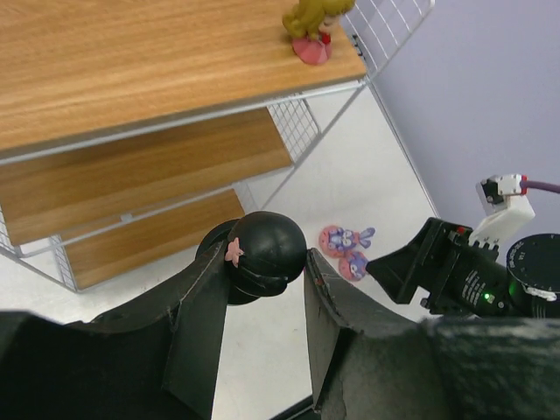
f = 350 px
Which is farther away in this picture, the surface at (87,41) or the black big-headed doll at (263,254)?
Answer:
the surface at (87,41)
Tell me which of the surface at (178,103) and the surface at (208,376) is more distant from the lens.
Answer:
the surface at (178,103)
distance from camera to the surface at (339,239)? Roughly is fine. Don't use digits.
Answer:
six hundred fifty-three millimetres
Is the surface at (183,324) nearer the camera than the surface at (140,33) is?
Answer:
yes
Please tell me the depth of the surface at (18,108) as seen from the camera. Roughly is fine. Don't use digits.
Answer:
one hundred seventy-six millimetres
Give an estimate of the distance between the surface at (140,33) and the black big-headed doll at (263,254). Roughly is fine. Don't use digits.
Answer:
one hundred seventy-four millimetres
